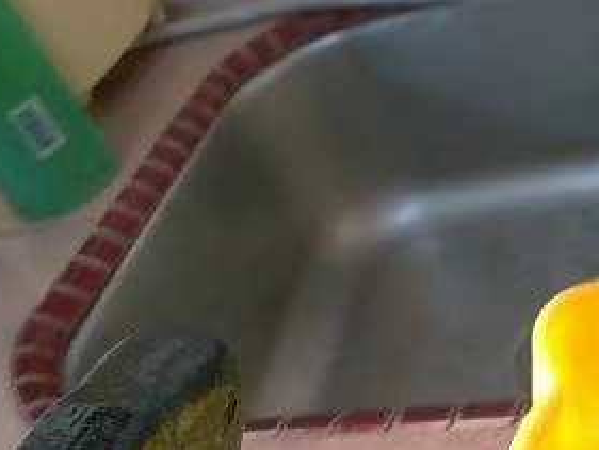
### Compute the depth of the spot at (111, 359) in camera coordinates.
Roughly 9.2 centimetres.

### In three-dimensional space, how far apart are the spot at (111, 178) and the spot at (282, 363)?
Roughly 13.8 centimetres.

### The spot at (310, 18) or the spot at (11, 271), farther from camera?
The spot at (310, 18).

### Which is nearest the camera out of the spot at (472, 448) and the spot at (282, 363)?
The spot at (472, 448).

### Compute the depth of the spot at (276, 197) in camera coordinates.
Roughly 54.2 centimetres.

### depth of the spot at (111, 178)
Roughly 47.7 centimetres.

